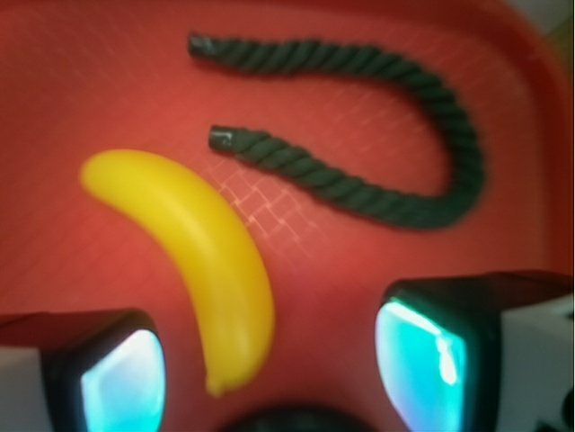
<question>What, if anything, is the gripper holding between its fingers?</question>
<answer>The gripper isn't holding anything.</answer>
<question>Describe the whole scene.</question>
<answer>A yellow toy banana and a dark green twisted rope bent into a U shape lie in a red tray or bin. Two gripper fingers with shiny, cyan-tinted tips reach in from the lower left and lower right, with nothing between them. Part of a dark rounded shape shows at the bottom edge.</answer>
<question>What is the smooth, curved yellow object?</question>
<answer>It is a banana, most likely a toy one.</answer>
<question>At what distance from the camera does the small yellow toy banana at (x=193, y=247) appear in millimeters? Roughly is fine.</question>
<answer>88 mm</answer>
